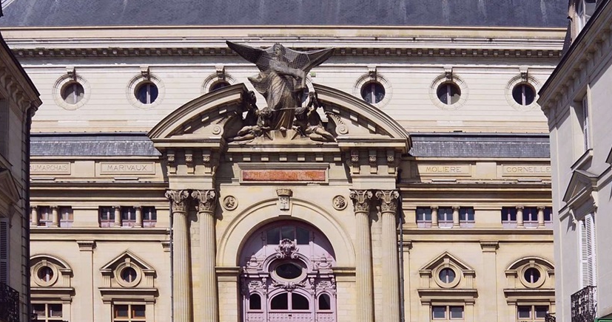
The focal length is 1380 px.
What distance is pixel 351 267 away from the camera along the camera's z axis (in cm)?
5323

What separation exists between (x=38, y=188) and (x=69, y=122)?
7.60 m

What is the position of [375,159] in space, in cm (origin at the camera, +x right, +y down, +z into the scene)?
(270, -7, 5358)

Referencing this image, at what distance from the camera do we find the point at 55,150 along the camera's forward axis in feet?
181

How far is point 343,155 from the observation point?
5372 centimetres

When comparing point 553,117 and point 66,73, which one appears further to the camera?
point 66,73

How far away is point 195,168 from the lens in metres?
53.3

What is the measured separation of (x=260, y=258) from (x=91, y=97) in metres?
12.0

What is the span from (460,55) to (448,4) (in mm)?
3831

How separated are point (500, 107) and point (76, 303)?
810 inches

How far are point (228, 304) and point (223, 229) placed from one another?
116 inches

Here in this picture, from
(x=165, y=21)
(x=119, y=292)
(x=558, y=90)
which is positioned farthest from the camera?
(x=165, y=21)

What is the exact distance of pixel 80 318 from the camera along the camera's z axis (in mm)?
52705

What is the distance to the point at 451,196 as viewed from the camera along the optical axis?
5418 centimetres

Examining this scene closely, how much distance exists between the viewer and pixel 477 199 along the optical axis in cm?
5421

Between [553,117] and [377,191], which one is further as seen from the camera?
[377,191]

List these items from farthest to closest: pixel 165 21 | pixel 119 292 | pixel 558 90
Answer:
pixel 165 21
pixel 119 292
pixel 558 90

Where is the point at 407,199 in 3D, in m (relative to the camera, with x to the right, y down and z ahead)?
(3.99, 1.50, 54.19)

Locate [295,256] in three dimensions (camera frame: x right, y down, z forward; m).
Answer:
(-0.41, 3.75, 53.78)

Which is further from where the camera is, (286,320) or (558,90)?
(286,320)

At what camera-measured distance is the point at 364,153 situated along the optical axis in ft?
176

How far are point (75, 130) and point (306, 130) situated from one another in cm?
1165

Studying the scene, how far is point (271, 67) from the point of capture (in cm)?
5453
